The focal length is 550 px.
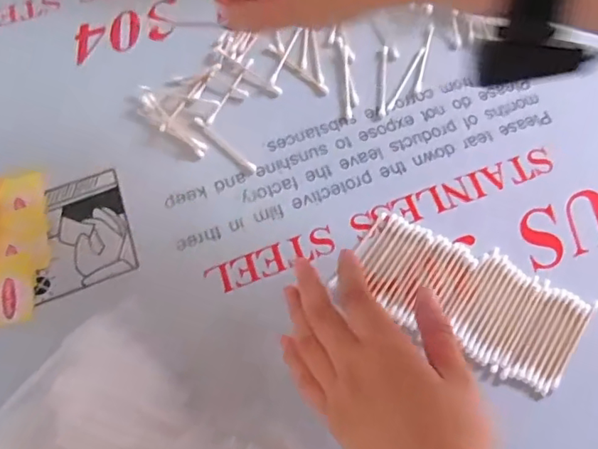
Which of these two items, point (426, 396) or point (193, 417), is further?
point (193, 417)

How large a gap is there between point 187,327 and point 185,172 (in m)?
0.125

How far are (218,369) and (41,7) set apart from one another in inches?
15.14

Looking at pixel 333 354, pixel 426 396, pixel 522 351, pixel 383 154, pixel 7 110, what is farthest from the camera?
pixel 7 110

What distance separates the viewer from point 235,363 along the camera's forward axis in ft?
1.232

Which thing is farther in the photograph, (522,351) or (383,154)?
(383,154)

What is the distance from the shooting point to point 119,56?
506 mm

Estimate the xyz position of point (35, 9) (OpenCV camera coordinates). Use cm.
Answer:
(-23.9, -19.7, 54.3)

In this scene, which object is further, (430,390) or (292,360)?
(292,360)

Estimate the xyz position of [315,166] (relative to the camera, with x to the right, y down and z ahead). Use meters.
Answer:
(0.014, -0.046, 0.434)

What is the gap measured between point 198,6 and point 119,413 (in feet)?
1.151

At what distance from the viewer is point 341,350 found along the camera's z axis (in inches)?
12.45

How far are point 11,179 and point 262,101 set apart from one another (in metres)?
0.202

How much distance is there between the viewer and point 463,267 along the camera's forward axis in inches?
15.04

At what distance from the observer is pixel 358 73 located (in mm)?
464

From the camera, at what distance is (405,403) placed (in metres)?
0.287

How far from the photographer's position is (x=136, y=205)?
44.2cm

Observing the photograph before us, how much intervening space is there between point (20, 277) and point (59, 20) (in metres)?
0.250

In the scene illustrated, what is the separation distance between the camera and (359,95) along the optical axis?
455 mm

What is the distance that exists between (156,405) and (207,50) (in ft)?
0.962

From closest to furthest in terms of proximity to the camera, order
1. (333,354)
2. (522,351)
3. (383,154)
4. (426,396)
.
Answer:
(426,396) → (333,354) → (522,351) → (383,154)

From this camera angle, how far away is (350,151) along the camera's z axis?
435 millimetres

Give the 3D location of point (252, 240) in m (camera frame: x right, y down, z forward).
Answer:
(-0.033, 0.012, 0.415)
